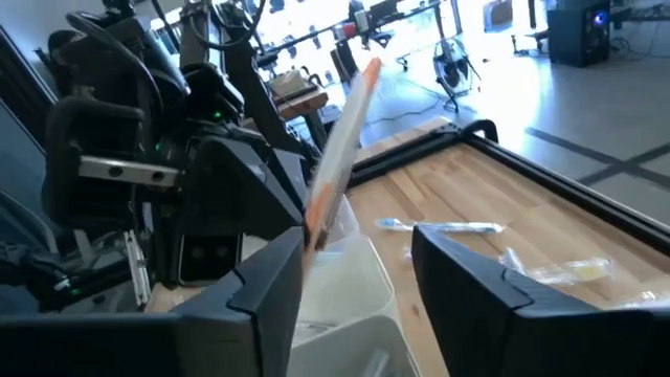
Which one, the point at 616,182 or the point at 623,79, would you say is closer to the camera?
the point at 616,182

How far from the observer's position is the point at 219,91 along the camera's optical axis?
0.30 m

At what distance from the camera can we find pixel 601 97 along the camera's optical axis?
2413 millimetres

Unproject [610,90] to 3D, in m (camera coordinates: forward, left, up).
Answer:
(2.451, -2.017, 0.685)

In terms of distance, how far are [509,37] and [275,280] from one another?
4481mm

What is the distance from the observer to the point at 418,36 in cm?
411.0

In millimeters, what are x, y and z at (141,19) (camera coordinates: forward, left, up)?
(232, 132, 114)

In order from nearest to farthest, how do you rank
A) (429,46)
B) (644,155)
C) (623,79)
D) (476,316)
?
(476,316), (644,155), (623,79), (429,46)

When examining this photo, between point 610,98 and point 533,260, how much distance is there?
8.684 ft

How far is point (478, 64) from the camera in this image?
3801mm

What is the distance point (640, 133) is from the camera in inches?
75.59

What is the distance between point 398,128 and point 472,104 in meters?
0.71

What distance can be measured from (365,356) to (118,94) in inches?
12.85

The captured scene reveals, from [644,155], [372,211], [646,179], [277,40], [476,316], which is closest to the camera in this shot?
[476,316]

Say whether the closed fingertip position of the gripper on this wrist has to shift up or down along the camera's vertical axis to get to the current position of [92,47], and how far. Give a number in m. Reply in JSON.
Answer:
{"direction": "up", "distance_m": 0.105}

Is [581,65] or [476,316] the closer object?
[476,316]

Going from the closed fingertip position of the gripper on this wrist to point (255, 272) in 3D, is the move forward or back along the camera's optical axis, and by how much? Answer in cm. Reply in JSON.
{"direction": "back", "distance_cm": 3.6}

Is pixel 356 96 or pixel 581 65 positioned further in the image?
pixel 581 65

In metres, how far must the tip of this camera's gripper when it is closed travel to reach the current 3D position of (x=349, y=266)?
0.39

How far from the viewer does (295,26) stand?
11.681 feet

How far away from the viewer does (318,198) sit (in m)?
0.16

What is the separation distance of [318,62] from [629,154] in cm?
289.4

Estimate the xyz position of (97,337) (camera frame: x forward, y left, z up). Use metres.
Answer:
(0.034, 0.024, -0.016)

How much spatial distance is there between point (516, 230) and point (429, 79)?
3.81 m

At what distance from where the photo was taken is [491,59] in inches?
153.89

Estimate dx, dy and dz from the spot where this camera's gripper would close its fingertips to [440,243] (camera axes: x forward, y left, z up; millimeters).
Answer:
(-18, -18, 3)

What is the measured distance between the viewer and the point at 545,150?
210.5 centimetres
